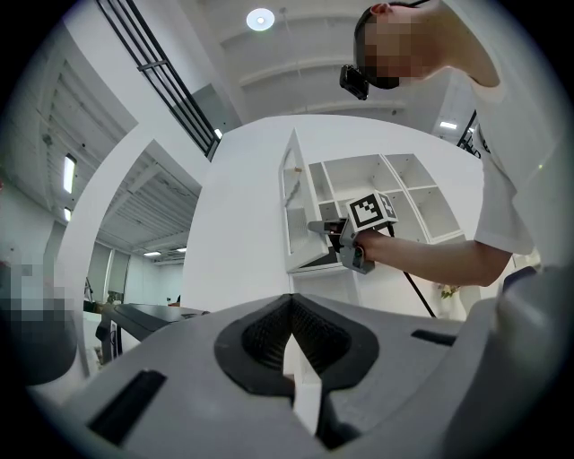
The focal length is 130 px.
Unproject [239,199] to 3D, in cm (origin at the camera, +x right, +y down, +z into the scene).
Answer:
(-44.6, -26.1, 119.0)

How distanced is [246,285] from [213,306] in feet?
1.061

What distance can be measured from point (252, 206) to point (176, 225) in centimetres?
291.3

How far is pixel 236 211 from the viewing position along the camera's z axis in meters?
1.140

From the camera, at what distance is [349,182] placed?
97.7cm

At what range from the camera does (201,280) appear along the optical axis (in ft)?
3.128

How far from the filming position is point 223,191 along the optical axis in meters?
1.314

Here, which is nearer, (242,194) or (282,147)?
(242,194)

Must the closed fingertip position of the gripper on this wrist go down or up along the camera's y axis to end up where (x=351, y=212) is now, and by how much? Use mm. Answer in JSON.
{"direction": "up", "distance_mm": 84}

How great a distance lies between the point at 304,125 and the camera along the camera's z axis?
1532 millimetres

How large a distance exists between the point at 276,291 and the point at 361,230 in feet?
2.300

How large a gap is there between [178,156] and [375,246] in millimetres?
1818

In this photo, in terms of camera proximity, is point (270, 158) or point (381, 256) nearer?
point (381, 256)

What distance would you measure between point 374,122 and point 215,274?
2.418 metres

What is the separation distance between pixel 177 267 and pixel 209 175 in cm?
522.3

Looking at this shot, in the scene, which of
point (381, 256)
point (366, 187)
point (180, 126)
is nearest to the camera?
point (381, 256)

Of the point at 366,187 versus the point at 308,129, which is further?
the point at 308,129

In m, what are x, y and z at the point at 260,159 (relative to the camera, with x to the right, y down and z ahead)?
(-0.309, -0.762, 1.389)

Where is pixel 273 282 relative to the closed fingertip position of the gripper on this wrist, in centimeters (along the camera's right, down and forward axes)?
(-10.4, 29.3, 70.1)

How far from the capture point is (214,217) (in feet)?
3.891

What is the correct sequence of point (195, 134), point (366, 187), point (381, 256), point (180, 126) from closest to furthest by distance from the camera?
point (381, 256) < point (366, 187) < point (180, 126) < point (195, 134)

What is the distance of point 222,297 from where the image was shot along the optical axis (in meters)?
0.850

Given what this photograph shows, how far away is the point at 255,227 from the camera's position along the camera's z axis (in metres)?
1.014

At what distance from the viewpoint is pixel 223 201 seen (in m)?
1.246

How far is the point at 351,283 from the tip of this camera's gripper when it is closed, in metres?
0.555

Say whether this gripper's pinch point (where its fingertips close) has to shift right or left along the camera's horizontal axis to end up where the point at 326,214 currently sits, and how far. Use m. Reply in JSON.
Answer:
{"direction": "right", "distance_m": 0.207}

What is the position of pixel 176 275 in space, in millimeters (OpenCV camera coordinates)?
(-4566, 1955, 4414)
